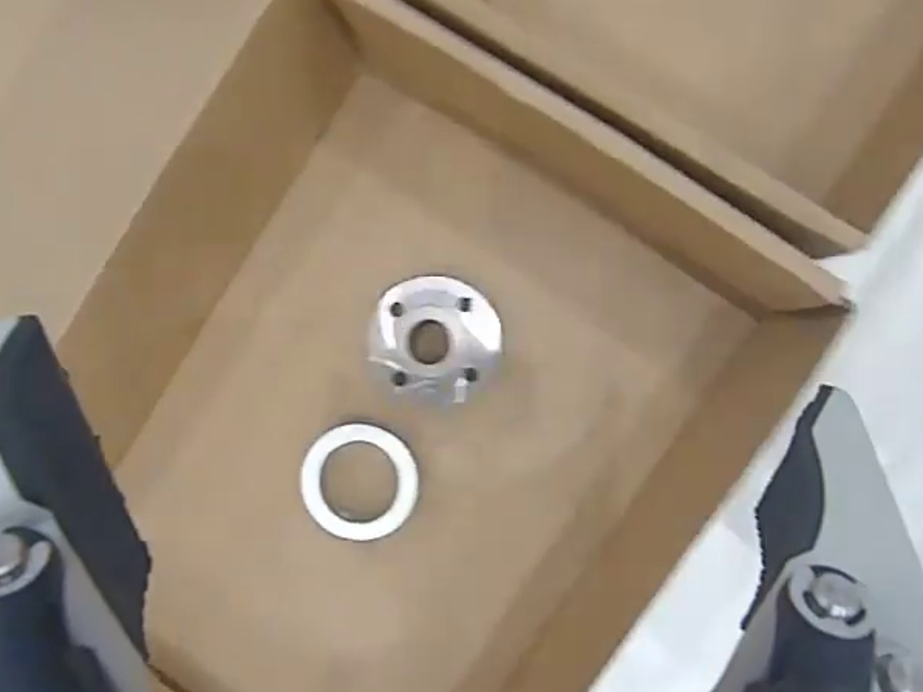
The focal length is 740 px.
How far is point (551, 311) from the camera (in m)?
0.314
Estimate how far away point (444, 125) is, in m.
0.318
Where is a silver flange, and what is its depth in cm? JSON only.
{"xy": [433, 328], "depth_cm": 32.0}
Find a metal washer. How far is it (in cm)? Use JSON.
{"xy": [345, 436], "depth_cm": 31.5}
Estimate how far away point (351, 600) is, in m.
0.328
